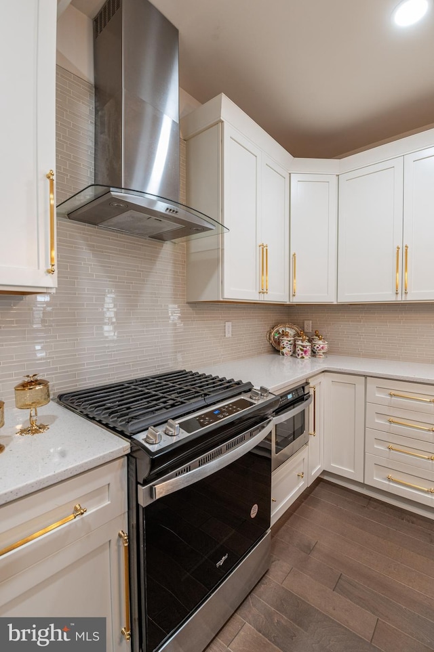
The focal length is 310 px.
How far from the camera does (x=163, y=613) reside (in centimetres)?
100

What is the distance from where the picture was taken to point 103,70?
144 cm

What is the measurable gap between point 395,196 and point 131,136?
1860 mm

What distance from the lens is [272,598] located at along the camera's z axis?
1.42 m

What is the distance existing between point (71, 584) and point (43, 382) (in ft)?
1.93

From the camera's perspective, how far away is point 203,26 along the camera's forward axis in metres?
1.56

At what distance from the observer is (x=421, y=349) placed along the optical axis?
2.40m

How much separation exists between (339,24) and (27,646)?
2676mm

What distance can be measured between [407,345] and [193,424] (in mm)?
2126

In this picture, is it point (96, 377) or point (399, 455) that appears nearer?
point (96, 377)

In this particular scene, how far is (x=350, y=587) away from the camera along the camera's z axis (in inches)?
58.2

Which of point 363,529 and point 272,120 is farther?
point 272,120

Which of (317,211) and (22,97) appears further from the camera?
(317,211)

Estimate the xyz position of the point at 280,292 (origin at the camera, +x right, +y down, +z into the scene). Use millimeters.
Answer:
(486, -260, 2354)

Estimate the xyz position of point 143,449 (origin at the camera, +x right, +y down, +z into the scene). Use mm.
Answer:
(-217, 364, 906)

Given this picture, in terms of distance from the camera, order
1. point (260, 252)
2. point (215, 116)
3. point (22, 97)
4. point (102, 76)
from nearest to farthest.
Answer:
1. point (22, 97)
2. point (102, 76)
3. point (215, 116)
4. point (260, 252)

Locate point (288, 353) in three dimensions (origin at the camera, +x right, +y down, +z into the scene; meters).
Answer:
(0.63, 0.24, 2.69)

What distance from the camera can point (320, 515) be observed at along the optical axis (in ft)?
6.53

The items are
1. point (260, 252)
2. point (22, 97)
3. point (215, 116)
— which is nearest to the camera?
point (22, 97)

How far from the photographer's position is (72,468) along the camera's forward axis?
81 cm

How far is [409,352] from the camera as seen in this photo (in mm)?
2455

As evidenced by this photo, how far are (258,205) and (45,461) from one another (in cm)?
186

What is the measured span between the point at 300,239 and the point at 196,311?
1.06 metres
